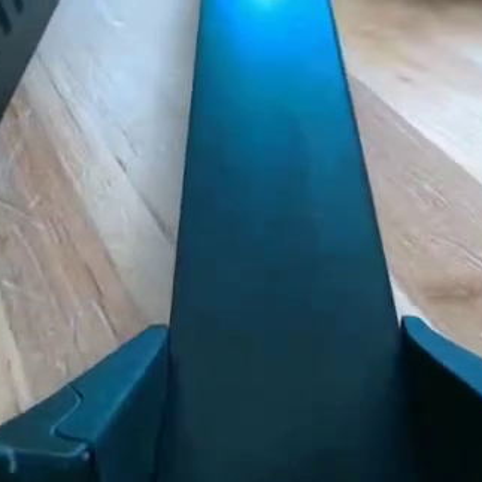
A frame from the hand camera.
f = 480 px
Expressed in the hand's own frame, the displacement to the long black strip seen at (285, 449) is zero inches left, zero inches down and one inch back.
